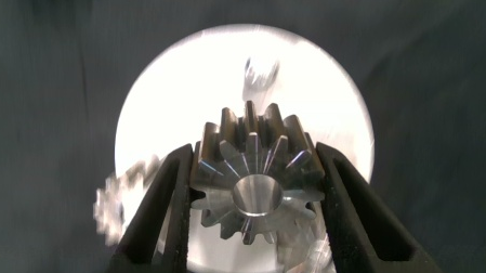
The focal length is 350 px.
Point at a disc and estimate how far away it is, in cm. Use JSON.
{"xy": [197, 80], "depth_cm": 17.9}
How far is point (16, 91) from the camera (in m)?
0.19
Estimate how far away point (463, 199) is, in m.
0.19
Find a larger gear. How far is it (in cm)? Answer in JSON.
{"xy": [257, 170], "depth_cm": 10.5}
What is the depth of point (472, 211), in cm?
19.1
